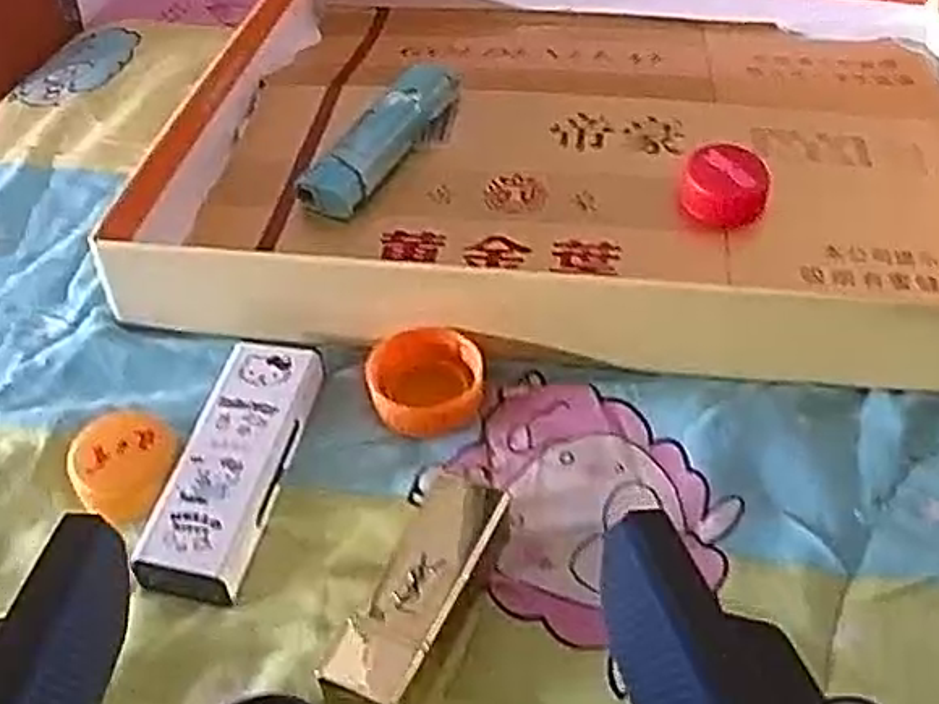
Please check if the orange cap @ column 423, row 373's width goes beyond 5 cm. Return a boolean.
false

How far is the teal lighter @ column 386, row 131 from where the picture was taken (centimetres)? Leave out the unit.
34.4

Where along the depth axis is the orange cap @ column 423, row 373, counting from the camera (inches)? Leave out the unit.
10.6

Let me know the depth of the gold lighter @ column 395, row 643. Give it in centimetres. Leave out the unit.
19.3

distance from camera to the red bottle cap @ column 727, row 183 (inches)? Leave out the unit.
12.0

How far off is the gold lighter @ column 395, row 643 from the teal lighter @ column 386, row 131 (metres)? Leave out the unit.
0.196

